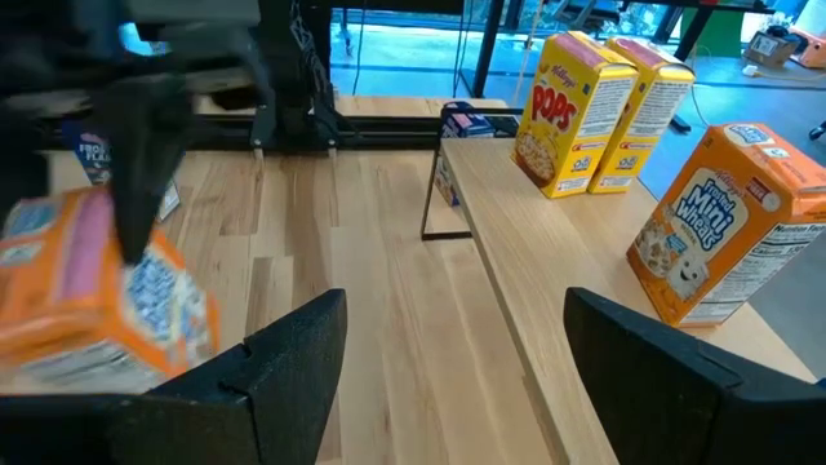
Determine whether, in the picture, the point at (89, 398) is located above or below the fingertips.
below
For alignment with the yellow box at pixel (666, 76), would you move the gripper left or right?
right
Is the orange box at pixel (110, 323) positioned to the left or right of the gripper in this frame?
left
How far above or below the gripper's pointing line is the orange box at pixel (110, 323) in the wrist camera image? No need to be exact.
down: 37 mm
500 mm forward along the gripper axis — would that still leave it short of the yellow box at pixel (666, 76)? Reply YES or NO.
NO
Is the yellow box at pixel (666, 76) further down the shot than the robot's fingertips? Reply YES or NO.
NO
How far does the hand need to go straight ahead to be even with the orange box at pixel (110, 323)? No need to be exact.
roughly 46 mm
